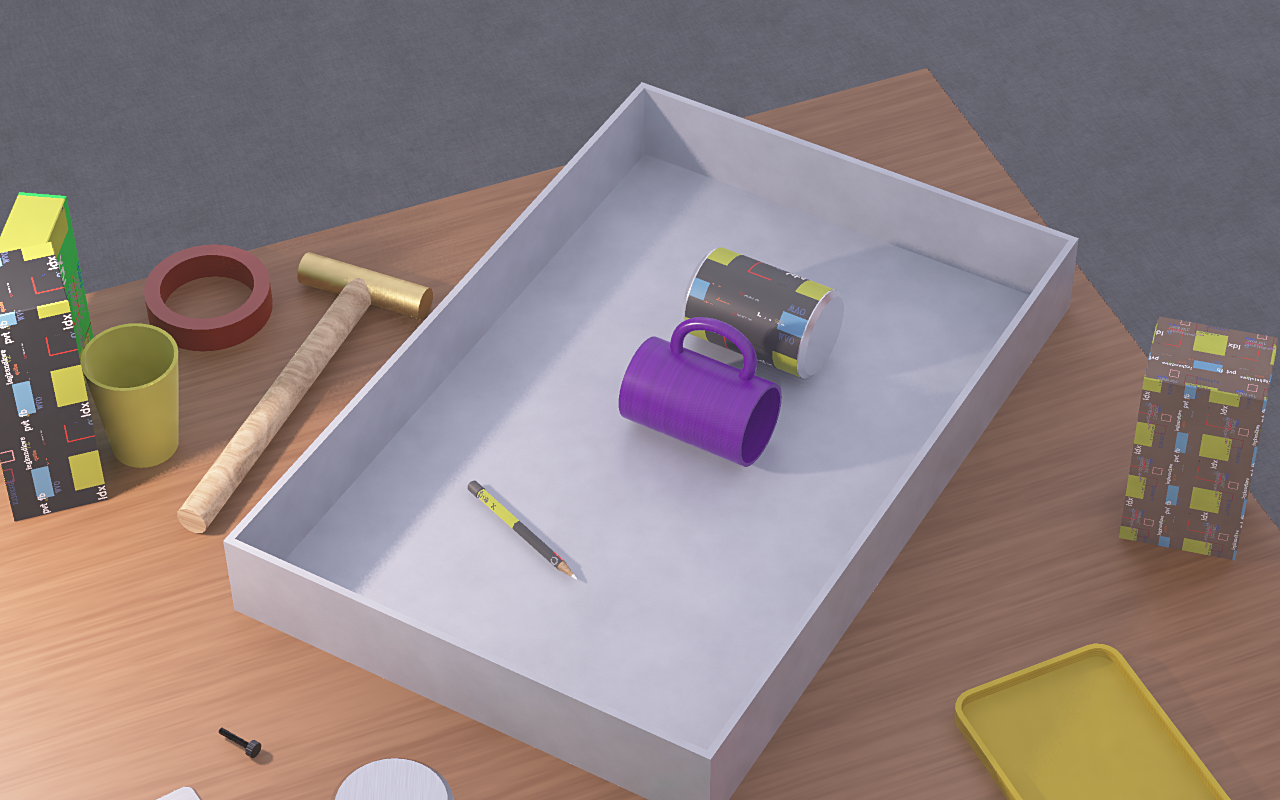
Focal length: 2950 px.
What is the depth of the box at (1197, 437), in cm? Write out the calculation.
True span ~ 8.7 cm
Endpoints: (1136, 426), (1256, 449)
Apparent span = sqrt((1256 - 1136)**2 + (449 - 426)**2) = 122 px
Distance from the camera = focal length * true span / apparent span = 2950 * 8.7 / 122 = 210.4 cm
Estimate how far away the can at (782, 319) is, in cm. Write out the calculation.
True span ~ 12.5 cm
Endpoints: (688, 284), (836, 340)
Apparent span = sqrt((836 - 688)**2 + (340 - 284)**2) = 158 px
Distance from the camera = focal length * true span / apparent span = 2950 * 12.5 / 158 = 233.4 cm
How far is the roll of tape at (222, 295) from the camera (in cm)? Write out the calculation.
True span ~ 10.0 cm
Endpoints: (147, 308), (270, 287)
Apparent span = sqrt((270 - 147)**2 + (308 - 287)**2) = 125 px
Distance from the camera = focal length * true span / apparent span = 2950 * 10.0 / 125 = 236.0 cm
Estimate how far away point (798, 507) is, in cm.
223.1
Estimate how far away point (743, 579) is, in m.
2.181
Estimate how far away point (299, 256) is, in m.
2.441
